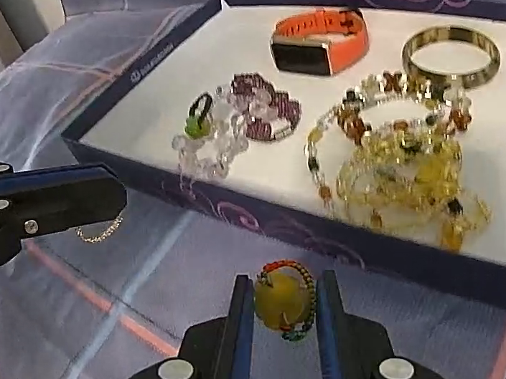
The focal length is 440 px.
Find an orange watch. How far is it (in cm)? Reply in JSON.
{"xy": [301, 47], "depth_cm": 26.4}
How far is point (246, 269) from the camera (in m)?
0.192
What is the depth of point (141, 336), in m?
0.180
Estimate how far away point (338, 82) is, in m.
0.265
